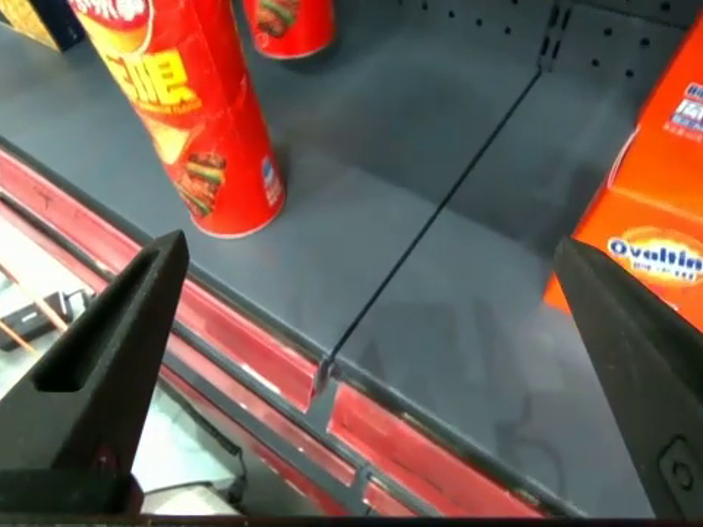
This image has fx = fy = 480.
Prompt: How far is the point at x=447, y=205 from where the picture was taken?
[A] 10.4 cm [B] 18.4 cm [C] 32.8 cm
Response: [C]

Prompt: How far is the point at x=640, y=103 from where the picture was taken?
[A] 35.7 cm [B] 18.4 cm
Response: [A]

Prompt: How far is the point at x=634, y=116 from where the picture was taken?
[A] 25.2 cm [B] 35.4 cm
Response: [B]

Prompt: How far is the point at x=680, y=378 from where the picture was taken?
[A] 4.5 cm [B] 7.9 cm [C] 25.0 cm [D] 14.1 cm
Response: [B]

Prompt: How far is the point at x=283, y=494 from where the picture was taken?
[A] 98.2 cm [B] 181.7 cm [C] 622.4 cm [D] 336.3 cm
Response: [A]

